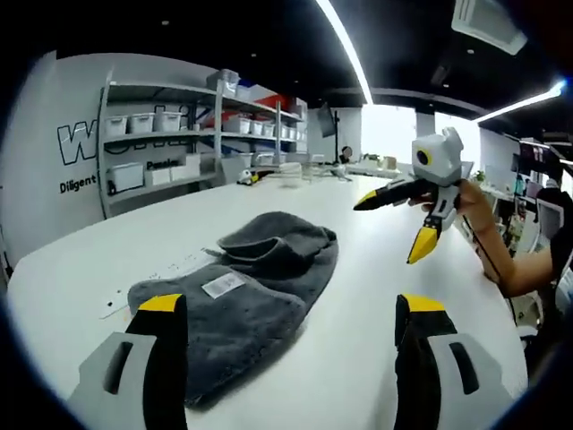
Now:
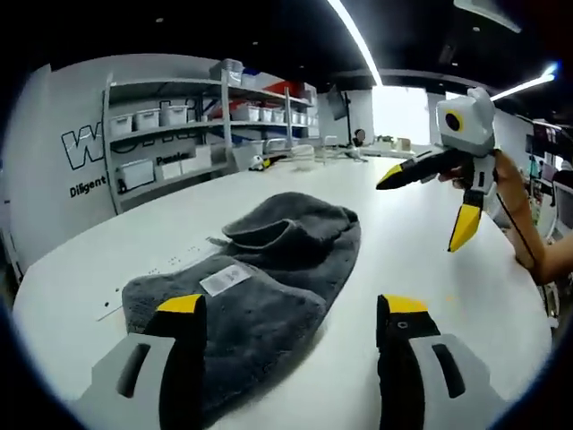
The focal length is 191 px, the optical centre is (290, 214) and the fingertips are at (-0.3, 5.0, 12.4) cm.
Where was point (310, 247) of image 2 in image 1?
[294, 262]
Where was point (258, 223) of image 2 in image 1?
[250, 238]
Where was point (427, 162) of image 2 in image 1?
[399, 189]
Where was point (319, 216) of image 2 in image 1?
[302, 234]
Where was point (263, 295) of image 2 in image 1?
[257, 297]
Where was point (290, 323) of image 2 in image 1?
[280, 318]
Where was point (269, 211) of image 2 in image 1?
[260, 228]
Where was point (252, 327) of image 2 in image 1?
[249, 321]
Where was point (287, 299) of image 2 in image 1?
[276, 301]
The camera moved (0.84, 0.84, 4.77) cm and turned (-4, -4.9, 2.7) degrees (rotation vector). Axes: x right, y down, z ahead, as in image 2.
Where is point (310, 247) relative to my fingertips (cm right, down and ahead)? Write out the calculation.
In image 1: (294, 262)
Lens distortion: small
Corrected for the turn = (294, 262) rotated by (4, 4.9, -2.7) degrees = (312, 248)
Disparity in x = 312 − 310 = 2 px, too small to triangulate
Depth by eye ≈ 22.2 cm
Right of the camera = (x − centre x) × depth ÷ focal length = (310 − 290) × 22.2 ÷ 191 = 2.3 cm
Down from the camera = (y − centre y) × depth ÷ focal length = (247 − 214) × 22.2 ÷ 191 = 3.8 cm
From the fingertips = (right, down, depth) − fingertips = (2.3, 3.8, 22.2) − (-0.3, 5.0, 12.4) = (2.6, -1.2, 9.8) cm
If I closed now, would that point be between the fingertips? no
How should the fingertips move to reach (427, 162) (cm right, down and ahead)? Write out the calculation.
In image 1: (399, 189)
Lens distortion: too large to triangulate
Depth by eye ≈ 20.8 cm
Right of the camera ≈ 19.2 cm
Down from the camera ≈ -7.3 cm
From the fingertips = (right, down, depth) − fingertips = (19.2, -7.3, 20.8) − (-0.3, 5.0, 12.4) = (19.5, -12.3, 8.4) cm
If I closed now, would that point be between the fingertips? no
